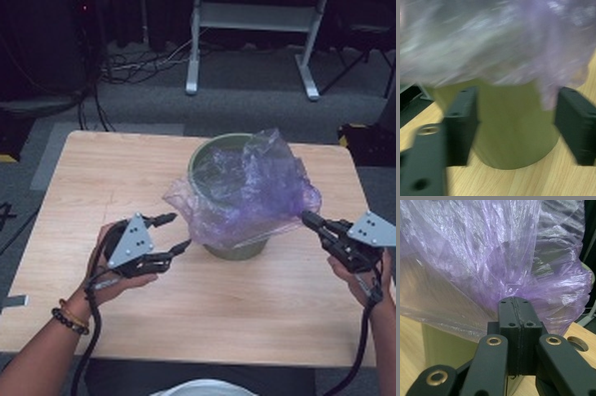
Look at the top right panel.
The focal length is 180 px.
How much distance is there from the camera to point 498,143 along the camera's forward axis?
0.232 metres

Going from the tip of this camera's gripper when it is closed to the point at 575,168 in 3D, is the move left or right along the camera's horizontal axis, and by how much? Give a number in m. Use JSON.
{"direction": "right", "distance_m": 0.091}

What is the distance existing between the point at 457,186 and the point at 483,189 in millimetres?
44

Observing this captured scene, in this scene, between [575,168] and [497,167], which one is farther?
[497,167]

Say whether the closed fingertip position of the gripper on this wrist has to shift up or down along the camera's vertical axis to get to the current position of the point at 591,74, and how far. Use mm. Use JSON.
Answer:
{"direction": "up", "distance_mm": 56}

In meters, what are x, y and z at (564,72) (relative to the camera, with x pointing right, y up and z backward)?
(0.039, 0.015, -0.102)

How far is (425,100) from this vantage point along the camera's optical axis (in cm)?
213.5

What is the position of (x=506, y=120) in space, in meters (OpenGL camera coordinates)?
(0.010, -0.026, -0.207)

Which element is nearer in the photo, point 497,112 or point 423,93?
point 497,112

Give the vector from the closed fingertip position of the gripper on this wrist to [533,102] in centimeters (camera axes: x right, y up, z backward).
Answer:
(2.8, -0.3, -9.4)

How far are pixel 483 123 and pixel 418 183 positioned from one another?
16.3cm

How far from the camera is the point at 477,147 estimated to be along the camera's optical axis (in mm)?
259

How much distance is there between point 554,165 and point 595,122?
0.675ft

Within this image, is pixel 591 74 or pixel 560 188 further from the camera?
pixel 591 74

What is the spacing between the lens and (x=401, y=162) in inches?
2.55

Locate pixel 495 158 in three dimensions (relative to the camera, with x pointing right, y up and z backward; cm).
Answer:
(-0.3, -8.8, -25.6)

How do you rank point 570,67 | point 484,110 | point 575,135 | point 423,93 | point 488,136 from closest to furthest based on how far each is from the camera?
point 575,135 < point 570,67 < point 484,110 < point 488,136 < point 423,93

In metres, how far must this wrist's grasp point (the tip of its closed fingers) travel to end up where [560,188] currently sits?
0.172

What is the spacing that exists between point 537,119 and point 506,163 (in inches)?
3.36

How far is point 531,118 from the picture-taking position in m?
0.217

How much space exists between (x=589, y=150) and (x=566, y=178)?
7.32 inches

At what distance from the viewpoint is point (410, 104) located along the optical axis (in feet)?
7.125

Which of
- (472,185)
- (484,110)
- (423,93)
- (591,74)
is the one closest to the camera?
(484,110)

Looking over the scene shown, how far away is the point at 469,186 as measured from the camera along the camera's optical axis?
0.868 feet

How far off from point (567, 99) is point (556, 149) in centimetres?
21.0

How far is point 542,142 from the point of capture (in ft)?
0.816

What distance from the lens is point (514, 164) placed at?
0.257 metres
